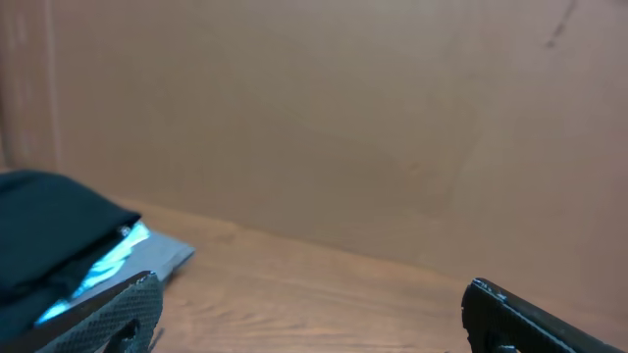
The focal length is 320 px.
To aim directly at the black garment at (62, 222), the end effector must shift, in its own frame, down.
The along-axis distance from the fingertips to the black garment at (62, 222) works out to 23.1 cm.
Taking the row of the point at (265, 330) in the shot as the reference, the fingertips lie above it.
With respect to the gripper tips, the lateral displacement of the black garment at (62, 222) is 29.0 cm left.
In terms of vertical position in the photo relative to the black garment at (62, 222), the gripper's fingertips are further down.
